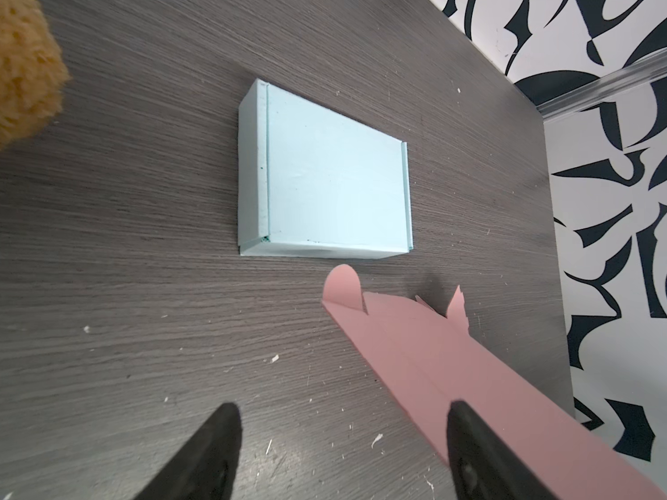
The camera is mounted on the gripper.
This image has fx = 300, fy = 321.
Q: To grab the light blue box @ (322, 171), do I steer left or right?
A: left
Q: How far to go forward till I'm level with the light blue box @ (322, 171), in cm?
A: about 16.3 centimeters
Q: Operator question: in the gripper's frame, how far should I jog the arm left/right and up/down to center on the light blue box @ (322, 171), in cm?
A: left: 1.1 centimeters, up: 3.6 centimeters
